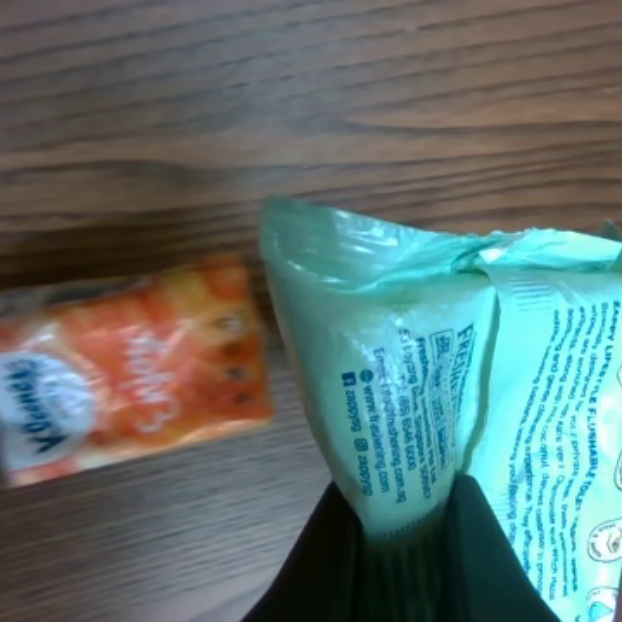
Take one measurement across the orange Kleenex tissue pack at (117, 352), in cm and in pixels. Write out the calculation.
True span ≈ 5.1 cm
Endpoints: (100, 280), (143, 455)
Apparent span = √((143 − 100)² + (455 − 280)²) = 180 px
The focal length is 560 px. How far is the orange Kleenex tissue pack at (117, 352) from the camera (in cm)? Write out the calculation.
Depth = focal length × true span ÷ apparent span = 560 × 5.1 ÷ 180 = 15.9 cm
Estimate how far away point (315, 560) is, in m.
0.066
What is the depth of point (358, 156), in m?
0.191
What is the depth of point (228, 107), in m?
0.175
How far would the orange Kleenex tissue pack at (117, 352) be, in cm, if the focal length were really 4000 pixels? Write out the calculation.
Depth = focal length × true span ÷ apparent span = 4000 × 5.1 ÷ 180 = 113.3 cm
